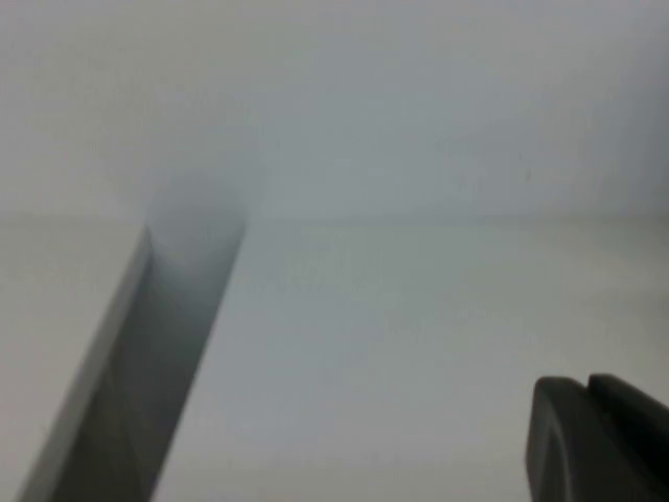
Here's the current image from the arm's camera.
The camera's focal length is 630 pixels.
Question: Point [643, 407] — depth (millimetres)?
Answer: 96 millimetres.

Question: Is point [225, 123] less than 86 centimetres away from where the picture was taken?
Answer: Yes.

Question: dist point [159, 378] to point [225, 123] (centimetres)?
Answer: 31.8 centimetres.

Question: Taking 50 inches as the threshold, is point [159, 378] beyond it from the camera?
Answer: No.

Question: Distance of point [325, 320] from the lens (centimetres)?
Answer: 47.6 centimetres.

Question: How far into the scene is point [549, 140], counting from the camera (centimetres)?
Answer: 57.7 centimetres.

